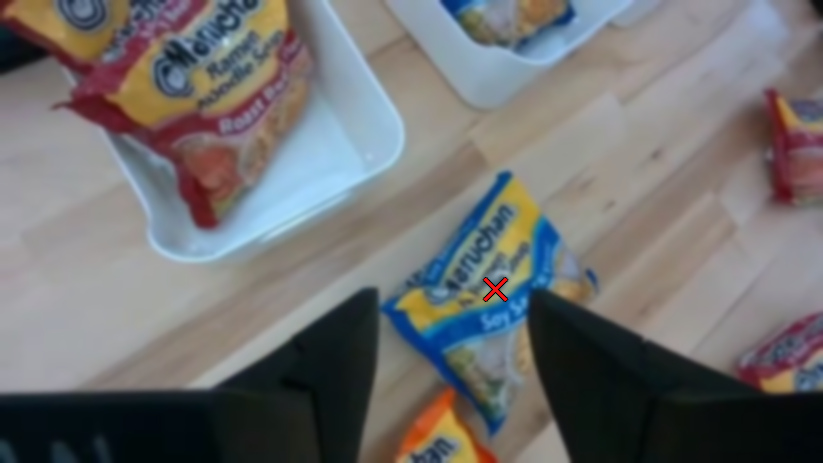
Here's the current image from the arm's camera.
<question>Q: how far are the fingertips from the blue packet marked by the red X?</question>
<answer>16.2 cm</answer>
